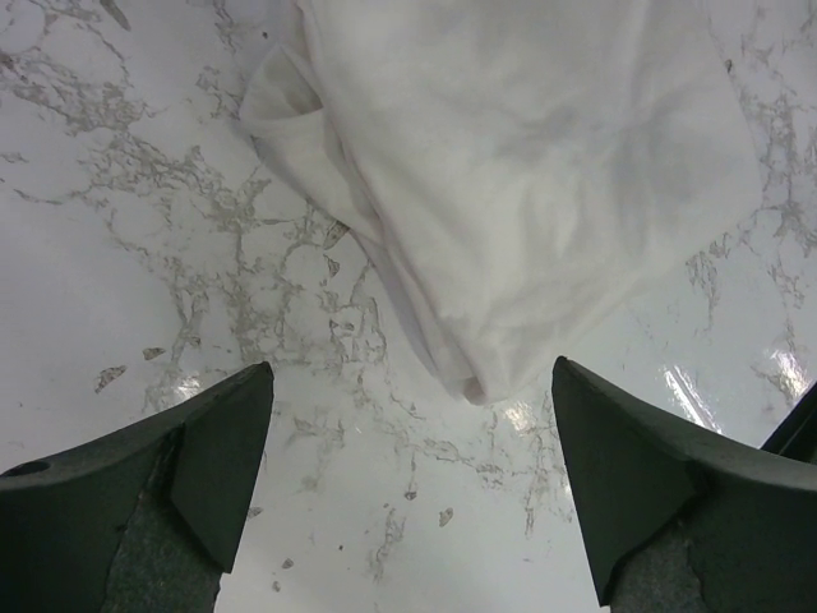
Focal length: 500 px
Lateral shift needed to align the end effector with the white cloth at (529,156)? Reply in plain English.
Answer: The arm's lateral step to align the jaws with the white cloth is 59 millimetres to the right.
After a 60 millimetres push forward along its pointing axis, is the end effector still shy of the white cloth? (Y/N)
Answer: Y
